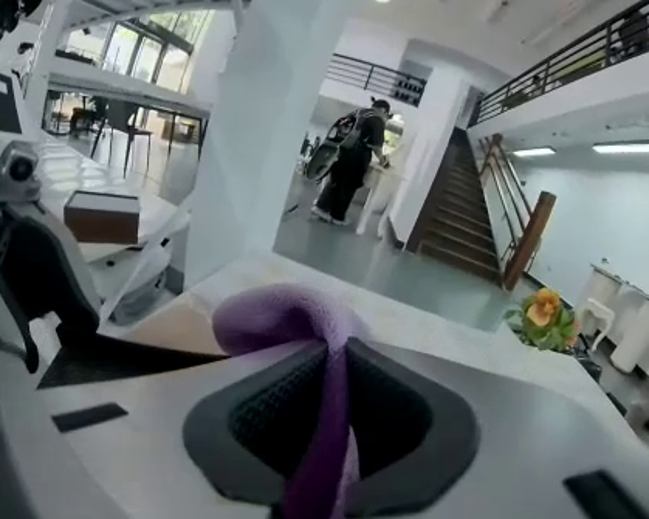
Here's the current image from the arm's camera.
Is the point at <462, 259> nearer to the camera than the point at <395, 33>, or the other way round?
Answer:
The point at <462, 259>.
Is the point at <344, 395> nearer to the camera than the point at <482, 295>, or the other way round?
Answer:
The point at <344, 395>.
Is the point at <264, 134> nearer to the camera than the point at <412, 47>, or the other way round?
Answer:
The point at <264, 134>.
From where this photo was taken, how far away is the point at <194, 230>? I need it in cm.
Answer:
Approx. 70 centimeters.
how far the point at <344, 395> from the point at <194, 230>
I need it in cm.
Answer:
Approx. 76 centimeters.
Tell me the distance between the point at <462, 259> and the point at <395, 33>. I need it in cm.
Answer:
Approx. 577 centimeters.
